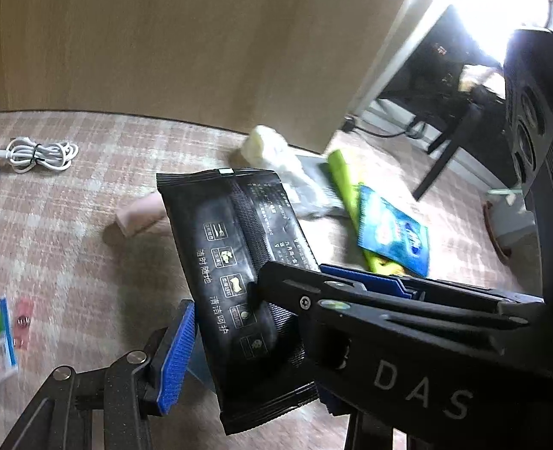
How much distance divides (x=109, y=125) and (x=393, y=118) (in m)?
0.400

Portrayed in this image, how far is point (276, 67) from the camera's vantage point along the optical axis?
19.7cm

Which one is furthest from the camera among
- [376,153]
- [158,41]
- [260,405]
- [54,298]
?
[376,153]

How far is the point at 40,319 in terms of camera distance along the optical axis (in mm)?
116

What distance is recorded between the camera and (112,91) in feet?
0.616

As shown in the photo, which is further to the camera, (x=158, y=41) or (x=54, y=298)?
(x=158, y=41)

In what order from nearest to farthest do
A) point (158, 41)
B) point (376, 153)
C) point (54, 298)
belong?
1. point (54, 298)
2. point (158, 41)
3. point (376, 153)

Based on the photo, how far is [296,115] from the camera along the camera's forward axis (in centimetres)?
23.7

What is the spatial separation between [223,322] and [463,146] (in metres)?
0.578

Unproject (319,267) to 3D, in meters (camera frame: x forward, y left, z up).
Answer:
(0.143, -0.024, -0.023)

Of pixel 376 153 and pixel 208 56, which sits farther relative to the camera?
pixel 376 153

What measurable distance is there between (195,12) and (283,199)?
16.5 centimetres

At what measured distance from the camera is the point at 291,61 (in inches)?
7.61

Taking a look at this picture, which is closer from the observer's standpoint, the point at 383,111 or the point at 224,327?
the point at 224,327

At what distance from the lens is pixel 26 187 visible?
0.476ft

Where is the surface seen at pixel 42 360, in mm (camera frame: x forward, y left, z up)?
(104, 153, -89)

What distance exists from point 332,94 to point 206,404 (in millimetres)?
269

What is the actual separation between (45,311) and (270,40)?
0.266 meters

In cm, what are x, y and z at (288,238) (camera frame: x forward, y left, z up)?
(14.3, -0.6, -0.7)

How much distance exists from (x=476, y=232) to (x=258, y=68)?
424mm

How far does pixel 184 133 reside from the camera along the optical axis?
224 mm

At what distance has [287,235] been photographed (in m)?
0.143

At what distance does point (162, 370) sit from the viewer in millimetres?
65
